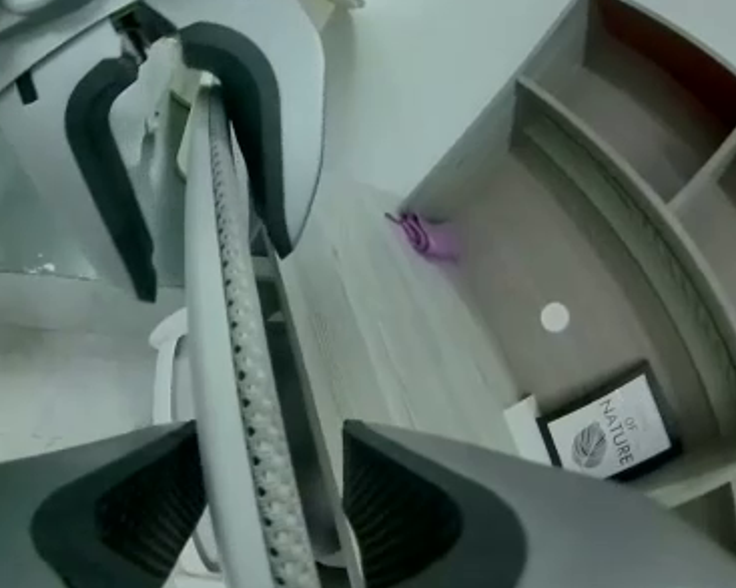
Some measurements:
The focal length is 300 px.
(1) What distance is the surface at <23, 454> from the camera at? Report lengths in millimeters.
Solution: Roughly 385 mm.
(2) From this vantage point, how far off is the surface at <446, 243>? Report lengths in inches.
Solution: The camera is 24.9 in from the surface at <446, 243>.
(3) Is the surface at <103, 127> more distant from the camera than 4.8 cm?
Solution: yep
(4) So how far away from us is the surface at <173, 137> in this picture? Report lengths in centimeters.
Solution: It's roughly 96.3 cm from the lens.
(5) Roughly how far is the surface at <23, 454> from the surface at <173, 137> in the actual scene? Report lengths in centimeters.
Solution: 123.3 cm
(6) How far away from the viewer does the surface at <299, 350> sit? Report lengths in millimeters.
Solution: It's 298 mm away.
